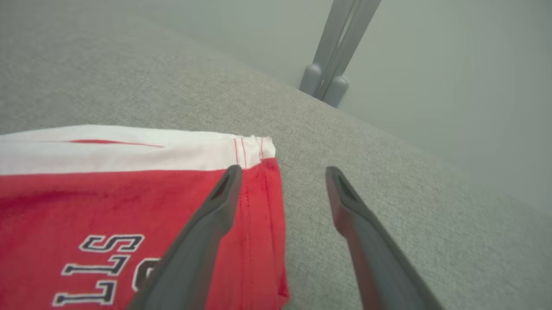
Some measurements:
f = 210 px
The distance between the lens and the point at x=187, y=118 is 18 cm.
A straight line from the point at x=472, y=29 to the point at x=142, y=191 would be 49 cm long.
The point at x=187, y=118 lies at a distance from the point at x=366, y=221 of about 16 cm.
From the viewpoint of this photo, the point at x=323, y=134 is 21 cm away.
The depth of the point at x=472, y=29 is 32 cm.
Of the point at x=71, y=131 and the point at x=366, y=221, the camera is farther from the point at x=71, y=131.
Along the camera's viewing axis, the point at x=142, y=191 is 13 cm out.
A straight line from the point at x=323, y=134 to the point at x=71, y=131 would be 20 cm long.
